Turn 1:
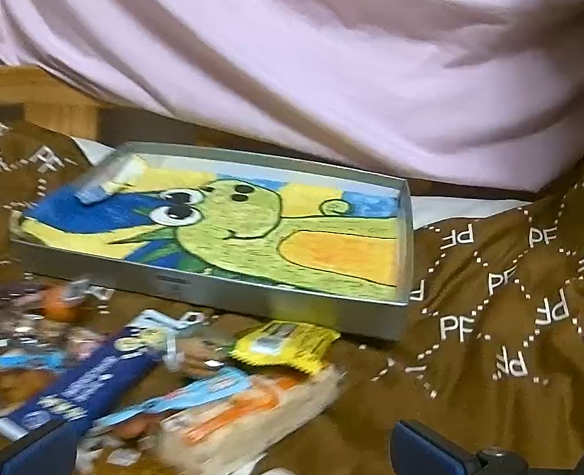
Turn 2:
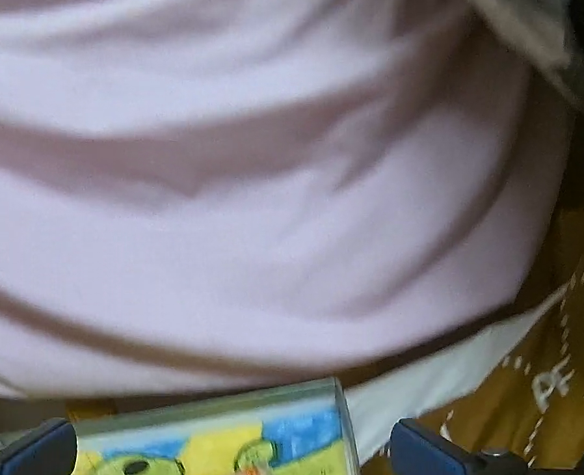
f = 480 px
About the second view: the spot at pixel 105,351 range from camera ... 387 millimetres
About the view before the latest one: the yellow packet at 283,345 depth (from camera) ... 290 millimetres
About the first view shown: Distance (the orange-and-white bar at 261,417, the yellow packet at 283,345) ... 52 millimetres
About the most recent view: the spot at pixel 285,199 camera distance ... 447 millimetres
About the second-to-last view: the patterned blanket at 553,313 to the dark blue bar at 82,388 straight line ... 367 millimetres
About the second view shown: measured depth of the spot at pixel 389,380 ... 387 millimetres
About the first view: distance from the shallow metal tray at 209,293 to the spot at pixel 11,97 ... 473 millimetres
